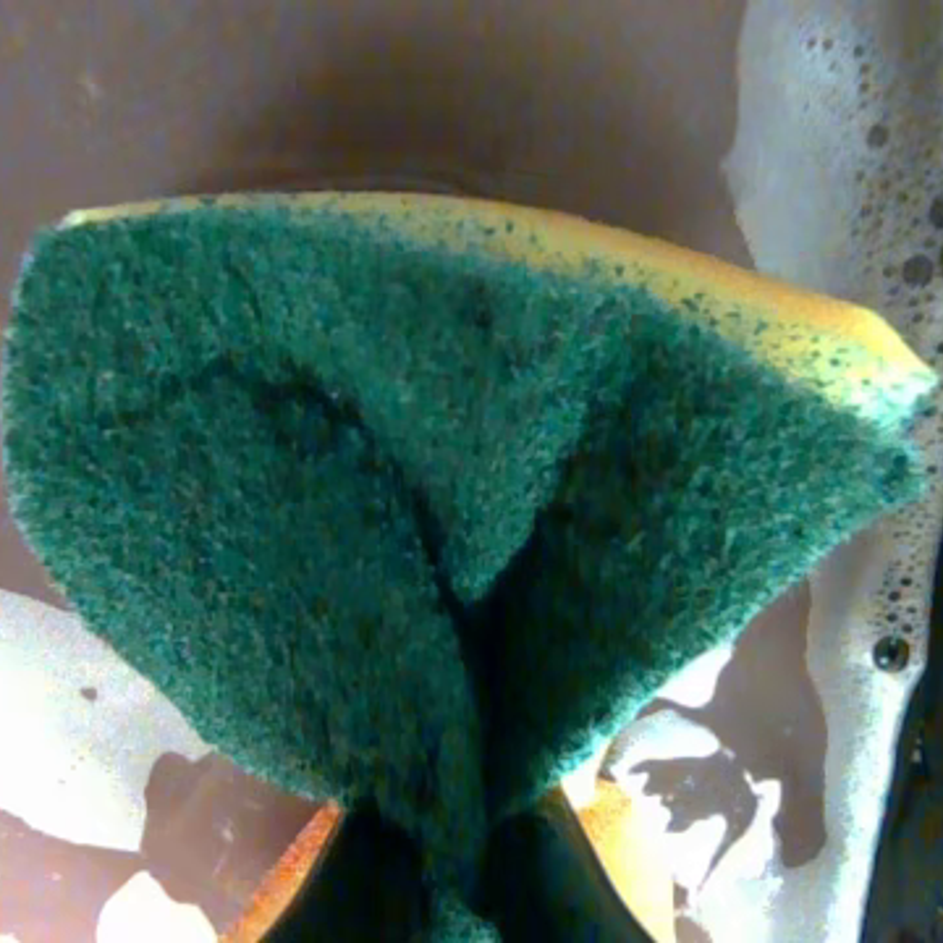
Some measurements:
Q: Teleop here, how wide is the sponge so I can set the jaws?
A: Approx. 0.057 meters.
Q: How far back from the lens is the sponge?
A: Approx. 0.074 meters.
